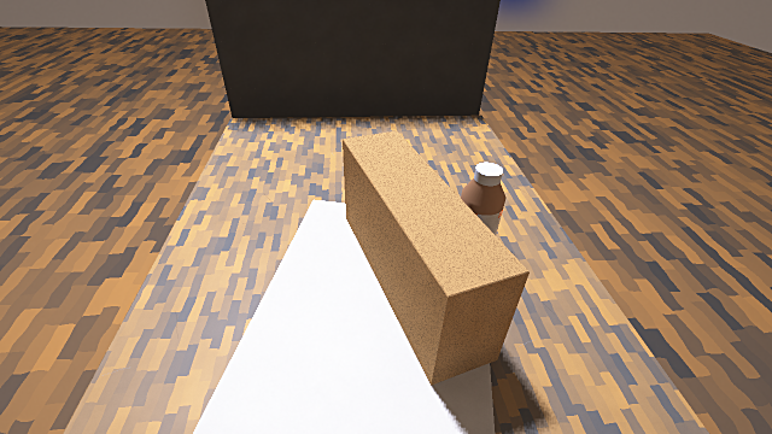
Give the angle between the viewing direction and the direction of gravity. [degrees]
52
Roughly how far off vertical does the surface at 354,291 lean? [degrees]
90
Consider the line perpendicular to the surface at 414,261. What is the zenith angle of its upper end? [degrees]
90
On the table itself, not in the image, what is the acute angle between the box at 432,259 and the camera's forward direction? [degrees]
23
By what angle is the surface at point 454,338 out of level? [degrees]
90
